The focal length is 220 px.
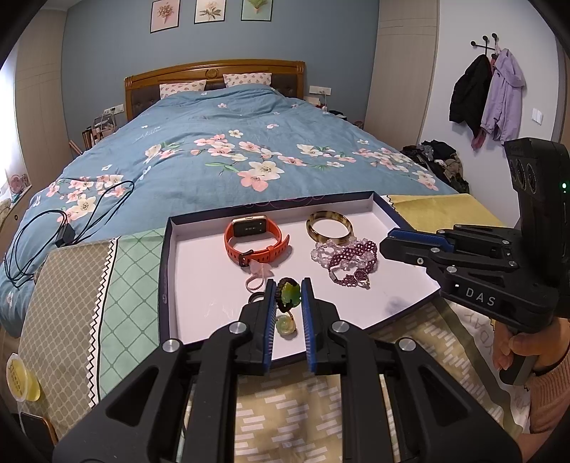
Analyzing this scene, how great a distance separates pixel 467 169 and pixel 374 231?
1.634m

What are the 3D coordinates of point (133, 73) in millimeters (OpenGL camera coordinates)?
(-1510, 1528, -1318)

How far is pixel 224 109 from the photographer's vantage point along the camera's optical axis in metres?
1.272

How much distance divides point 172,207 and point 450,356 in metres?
0.501

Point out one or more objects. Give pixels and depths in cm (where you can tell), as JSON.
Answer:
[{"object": "pale yellow-green flower ring", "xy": [286, 327]}, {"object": "coiled black charger cable", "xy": [64, 228]}, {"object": "dark beaded band", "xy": [288, 296]}, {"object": "plain black ring", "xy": [254, 297]}, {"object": "pale bow", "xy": [258, 274], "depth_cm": 21.9}, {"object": "mottled amber bangle", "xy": [330, 226]}]

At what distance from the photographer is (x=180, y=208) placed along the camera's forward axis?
0.404 metres

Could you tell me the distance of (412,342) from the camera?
2.51 inches

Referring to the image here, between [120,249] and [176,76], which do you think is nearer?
[120,249]

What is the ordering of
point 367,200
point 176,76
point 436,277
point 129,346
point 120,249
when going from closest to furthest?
point 436,277 < point 129,346 < point 120,249 < point 367,200 < point 176,76

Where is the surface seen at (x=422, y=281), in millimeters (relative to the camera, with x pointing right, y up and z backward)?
(165, -64, -226)

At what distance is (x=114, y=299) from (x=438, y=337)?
0.347 m

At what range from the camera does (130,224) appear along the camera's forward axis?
0.354 meters

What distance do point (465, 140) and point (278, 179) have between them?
1642 mm

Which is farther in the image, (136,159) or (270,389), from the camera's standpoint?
(136,159)

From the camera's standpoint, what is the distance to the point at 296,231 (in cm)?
27.9

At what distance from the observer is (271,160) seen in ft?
1.993

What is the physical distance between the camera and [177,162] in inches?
20.27

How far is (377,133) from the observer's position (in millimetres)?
2194
